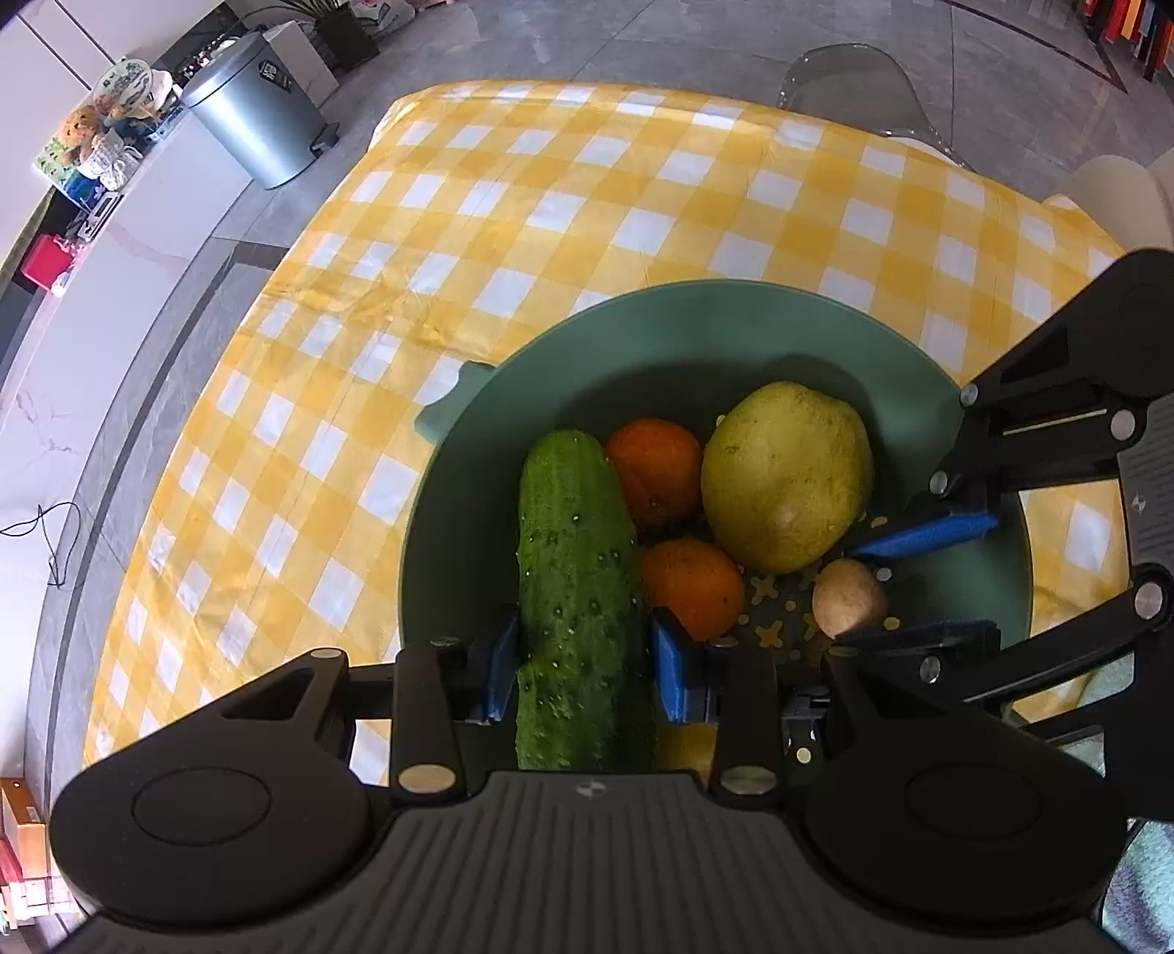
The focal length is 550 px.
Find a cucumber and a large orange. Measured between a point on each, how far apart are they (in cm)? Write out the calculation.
Cucumber: at (585, 677), depth ≈ 13.1 cm
Large orange: at (654, 455), depth ≈ 20.2 cm
Difference across the image ≈ 6.4 cm
Depth difference = 20.2 - 13.1 = 7.1 cm
Distance = √(difference across the image² + depth difference²) = √(6.4² + 7.1²) = 9.6 cm
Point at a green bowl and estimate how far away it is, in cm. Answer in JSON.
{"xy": [682, 352], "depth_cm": 19.8}
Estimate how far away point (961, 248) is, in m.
0.236
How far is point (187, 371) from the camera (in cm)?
97.8
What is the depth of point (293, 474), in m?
0.290
